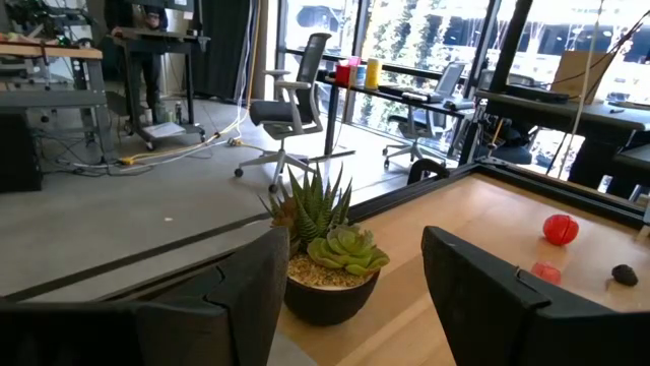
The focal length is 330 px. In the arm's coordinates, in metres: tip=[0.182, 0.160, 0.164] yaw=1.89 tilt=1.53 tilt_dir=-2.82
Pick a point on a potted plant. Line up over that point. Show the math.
Potted plant: pixel (325, 253)
Where the gripper would land: below the image
Gap right in the image ≈ 0.001 m
Gap up in the image ≈ 0.163 m
Image right, in the arm's axes = (cos(yaw), sin(yaw)) = (cos(1.89), sin(1.89)) = (-0.314, 0.949)
Image up, in the arm's axes = (-sin(yaw), cos(yaw)) = (-0.949, -0.314)
Move = gap right × image right + gap up × image up = 0.001 × (-0.314, 0.949) + 0.163 × (-0.949, -0.314) = (-0.155, -0.050) m
Target = tip + move = (0.182, 0.160) + (-0.155, -0.050) = (0.027, 0.110) m
Length of the move = √((-0.155)² + (-0.050)²) = 0.163 m
Lined up to begin with (within 0.02 m)? 0.163 ≥ 0.02, so no
